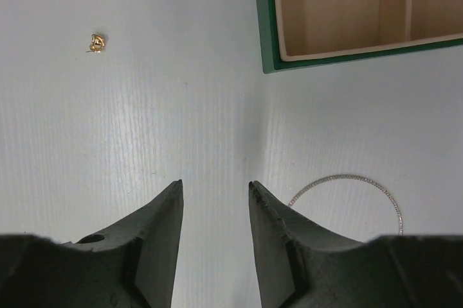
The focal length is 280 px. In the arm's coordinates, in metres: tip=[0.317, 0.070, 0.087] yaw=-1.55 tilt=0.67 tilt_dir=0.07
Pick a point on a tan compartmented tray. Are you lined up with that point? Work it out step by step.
Tan compartmented tray: at (328, 28)
Going straight down, the gripper lands at: (220, 154)
Error right in the image ~ 0.077 m
Error up in the image ~ 0.093 m
Image right, in the arm's axes = (cos(yaw), sin(yaw)) = (cos(-1.55), sin(-1.55)) = (0.021, -1.000)
Image up, in the arm's axes = (-sin(yaw), cos(yaw)) = (1.000, 0.021)
Move = error right * image right + error up * image up = 0.077 * (0.021, -1.000) + 0.093 * (1.000, 0.021) = (0.095, -0.075) m
New position = tip + move = (0.317, 0.070) + (0.095, -0.075) = (0.412, -0.005) m
Length of the move = sqrt(0.095**2 + (-0.075)**2) = 0.121 m
Lined up (within 0.02 m)? 0.121 >= 0.02, so no
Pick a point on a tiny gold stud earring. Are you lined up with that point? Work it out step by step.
Tiny gold stud earring: at (97, 46)
Going straight down, the gripper lands at: (220, 154)
Error right in the image ~ -0.092 m
Error up in the image ~ 0.084 m
Image right, in the arm's axes = (cos(yaw), sin(yaw)) = (cos(-1.55), sin(-1.55)) = (0.021, -1.000)
Image up, in the arm's axes = (-sin(yaw), cos(yaw)) = (1.000, 0.021)
Move = error right * image right + error up * image up = -0.092 * (0.021, -1.000) + 0.084 * (1.000, 0.021) = (0.082, 0.094) m
New position = tip + move = (0.317, 0.070) + (0.082, 0.094) = (0.399, 0.164) m
Length of the move = sqrt(0.082**2 + 0.094**2) = 0.125 m
Lined up (within 0.02 m)? 0.125 >= 0.02, so no
